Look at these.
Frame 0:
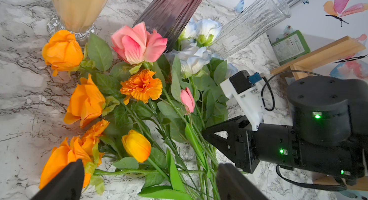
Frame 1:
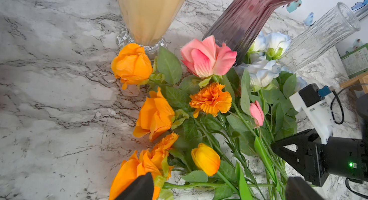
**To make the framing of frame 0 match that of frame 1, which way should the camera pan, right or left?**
Left.

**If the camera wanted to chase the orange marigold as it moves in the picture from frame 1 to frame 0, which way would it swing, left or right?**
Left.

